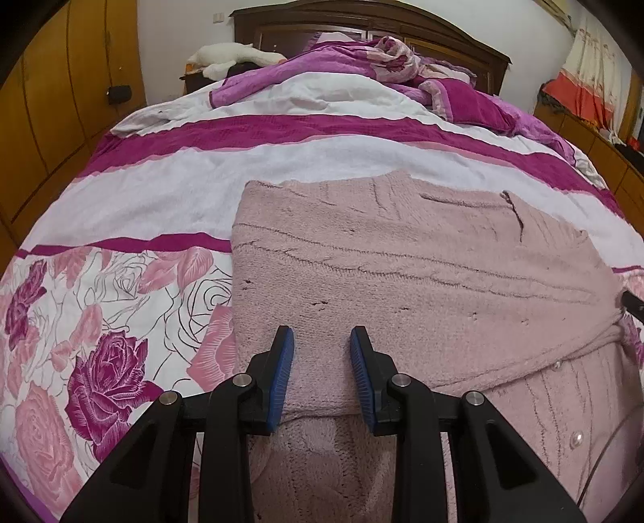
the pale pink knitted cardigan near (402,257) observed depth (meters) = 0.160
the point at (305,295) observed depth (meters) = 0.133
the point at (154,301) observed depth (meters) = 0.141
